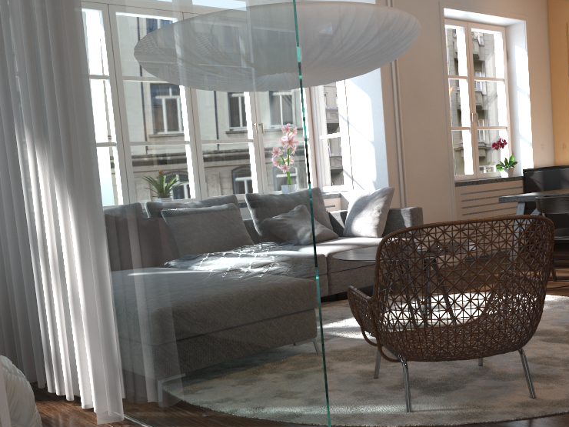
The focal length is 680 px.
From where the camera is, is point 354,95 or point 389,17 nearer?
point 389,17

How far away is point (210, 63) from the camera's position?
6.72 ft

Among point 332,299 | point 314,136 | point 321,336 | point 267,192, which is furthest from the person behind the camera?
point 314,136

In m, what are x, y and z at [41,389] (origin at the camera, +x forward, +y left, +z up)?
(3.32, 1.21, -0.87)

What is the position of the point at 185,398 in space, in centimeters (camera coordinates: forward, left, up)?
(236, 35, -65)

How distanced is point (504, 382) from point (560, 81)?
5952 mm

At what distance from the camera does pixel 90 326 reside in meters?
2.52

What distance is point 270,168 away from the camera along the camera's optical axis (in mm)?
1872

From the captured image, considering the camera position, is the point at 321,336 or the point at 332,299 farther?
the point at 332,299

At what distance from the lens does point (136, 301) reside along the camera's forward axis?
8.47 feet

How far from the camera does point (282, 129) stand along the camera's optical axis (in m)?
1.82

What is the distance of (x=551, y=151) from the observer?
312 inches

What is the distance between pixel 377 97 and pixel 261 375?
4.55 m

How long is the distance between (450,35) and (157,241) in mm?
52805

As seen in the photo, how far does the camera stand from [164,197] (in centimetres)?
234

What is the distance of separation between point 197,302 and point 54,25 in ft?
4.05

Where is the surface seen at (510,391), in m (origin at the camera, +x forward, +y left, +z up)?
(2.65, -0.89, -0.70)

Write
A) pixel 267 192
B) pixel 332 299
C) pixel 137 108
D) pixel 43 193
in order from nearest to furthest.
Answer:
pixel 267 192 < pixel 137 108 < pixel 43 193 < pixel 332 299

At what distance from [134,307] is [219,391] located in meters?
0.60

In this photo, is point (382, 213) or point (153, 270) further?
point (382, 213)

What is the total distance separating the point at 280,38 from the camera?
1.79 meters

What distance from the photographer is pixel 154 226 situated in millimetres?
2415

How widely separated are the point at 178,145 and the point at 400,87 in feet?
14.4
